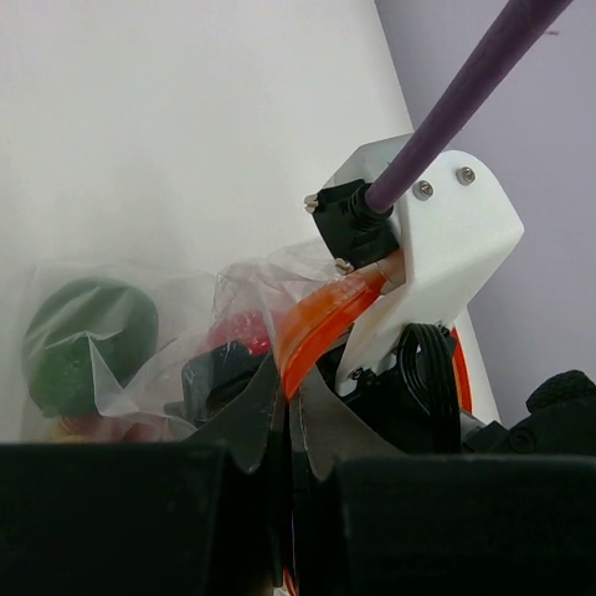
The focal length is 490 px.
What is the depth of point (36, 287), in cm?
29.2
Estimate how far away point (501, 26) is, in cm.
8.3
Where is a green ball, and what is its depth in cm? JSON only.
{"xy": [106, 313], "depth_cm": 29.4}
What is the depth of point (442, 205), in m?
0.134
